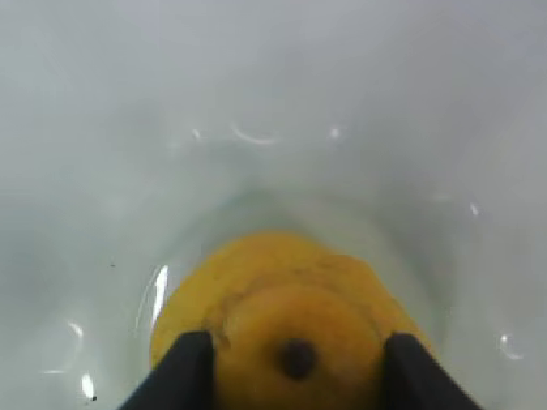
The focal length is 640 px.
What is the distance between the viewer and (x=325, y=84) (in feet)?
0.617

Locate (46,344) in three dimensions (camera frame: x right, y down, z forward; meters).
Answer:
(-0.062, 0.038, 0.178)

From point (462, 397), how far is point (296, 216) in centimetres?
10.5

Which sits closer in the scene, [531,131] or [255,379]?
[255,379]

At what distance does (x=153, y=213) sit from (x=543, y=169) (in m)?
0.117

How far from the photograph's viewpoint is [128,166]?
0.179 meters

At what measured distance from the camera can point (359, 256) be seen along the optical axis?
19.3cm

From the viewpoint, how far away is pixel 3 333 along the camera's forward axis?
0.172 m

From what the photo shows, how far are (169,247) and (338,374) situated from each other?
9.5 cm

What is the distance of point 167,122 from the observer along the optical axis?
0.183 m

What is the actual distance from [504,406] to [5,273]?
147mm

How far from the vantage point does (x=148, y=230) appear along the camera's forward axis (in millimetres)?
186

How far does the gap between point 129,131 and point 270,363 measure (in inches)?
3.89

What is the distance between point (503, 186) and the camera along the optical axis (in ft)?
0.626

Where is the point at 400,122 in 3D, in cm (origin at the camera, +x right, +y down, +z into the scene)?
(3.7, -2.4, 18.9)

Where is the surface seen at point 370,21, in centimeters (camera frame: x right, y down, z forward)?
(2.9, -5.5, 19.2)

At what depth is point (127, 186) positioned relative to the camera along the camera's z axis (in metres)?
0.181

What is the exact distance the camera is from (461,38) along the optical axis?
0.195m

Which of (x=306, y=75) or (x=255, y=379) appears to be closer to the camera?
(x=255, y=379)

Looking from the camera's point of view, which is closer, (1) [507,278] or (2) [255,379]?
(2) [255,379]

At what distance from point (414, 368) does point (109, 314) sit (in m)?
0.109
